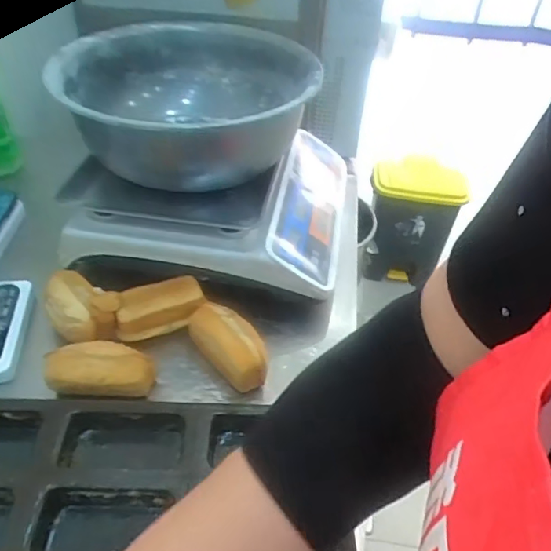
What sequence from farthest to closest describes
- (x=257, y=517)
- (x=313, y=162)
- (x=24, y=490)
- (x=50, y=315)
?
(x=313, y=162) > (x=50, y=315) > (x=24, y=490) > (x=257, y=517)

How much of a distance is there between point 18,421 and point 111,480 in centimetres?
12.5

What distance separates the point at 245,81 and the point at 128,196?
283 mm

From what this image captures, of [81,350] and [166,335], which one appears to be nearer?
[81,350]

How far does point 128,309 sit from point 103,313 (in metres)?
0.026

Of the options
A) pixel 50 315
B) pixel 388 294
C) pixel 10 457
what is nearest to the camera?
pixel 10 457

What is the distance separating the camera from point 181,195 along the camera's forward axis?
620 millimetres

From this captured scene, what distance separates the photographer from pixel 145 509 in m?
0.467

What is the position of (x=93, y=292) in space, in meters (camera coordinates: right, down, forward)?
(-0.204, 0.019, 0.599)

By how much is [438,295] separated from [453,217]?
67.62 inches

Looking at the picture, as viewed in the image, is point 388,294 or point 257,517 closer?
point 257,517

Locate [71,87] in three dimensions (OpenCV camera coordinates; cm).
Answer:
(-26.1, -24.0, 68.2)

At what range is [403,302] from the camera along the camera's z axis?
327 mm

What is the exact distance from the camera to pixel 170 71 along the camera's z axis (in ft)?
2.688

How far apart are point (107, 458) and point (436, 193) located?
60.25 inches

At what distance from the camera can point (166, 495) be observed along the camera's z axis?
453 millimetres

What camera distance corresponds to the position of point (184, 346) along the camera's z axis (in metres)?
0.610

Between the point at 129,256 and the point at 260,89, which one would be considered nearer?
the point at 129,256

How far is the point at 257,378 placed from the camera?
55.9 cm

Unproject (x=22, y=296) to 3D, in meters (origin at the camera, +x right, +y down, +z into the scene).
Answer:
(-0.300, 0.025, 0.632)

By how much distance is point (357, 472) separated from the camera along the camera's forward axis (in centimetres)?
32.2

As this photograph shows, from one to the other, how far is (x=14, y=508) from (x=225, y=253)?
0.323 meters

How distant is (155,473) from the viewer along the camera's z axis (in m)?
0.461
